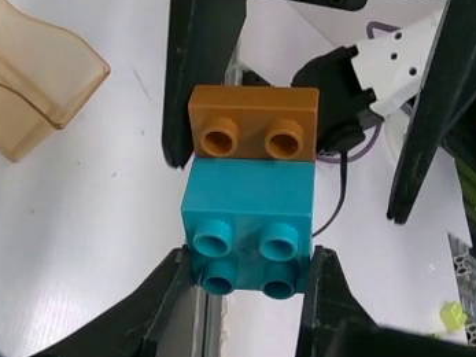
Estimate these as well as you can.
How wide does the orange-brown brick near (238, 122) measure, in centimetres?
~2 cm

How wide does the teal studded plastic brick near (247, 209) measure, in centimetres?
~3 cm

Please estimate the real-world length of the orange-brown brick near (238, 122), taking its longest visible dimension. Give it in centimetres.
~3 cm

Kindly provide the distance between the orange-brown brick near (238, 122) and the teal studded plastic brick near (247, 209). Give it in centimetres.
~2 cm

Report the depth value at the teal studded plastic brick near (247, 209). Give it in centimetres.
~13 cm

